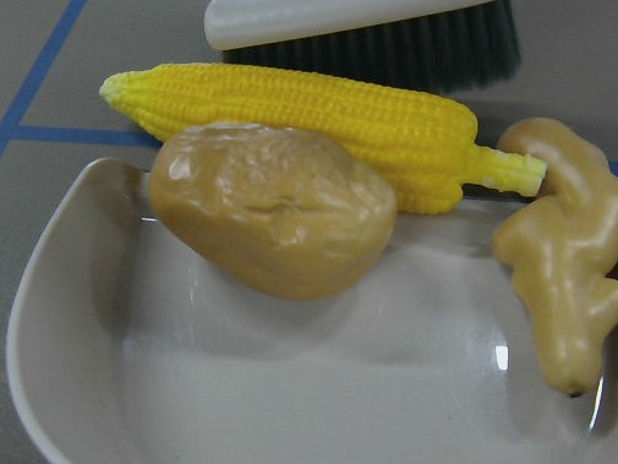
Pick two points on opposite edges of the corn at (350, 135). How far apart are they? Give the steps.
Actual size ≈ 19.8 cm
Opposite edges: (111, 76), (540, 183)
Size in the image = √((540 − 111)² + (183 − 76)²) = 442 px
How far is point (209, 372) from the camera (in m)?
0.217
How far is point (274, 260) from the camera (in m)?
0.200
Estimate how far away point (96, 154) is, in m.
0.282
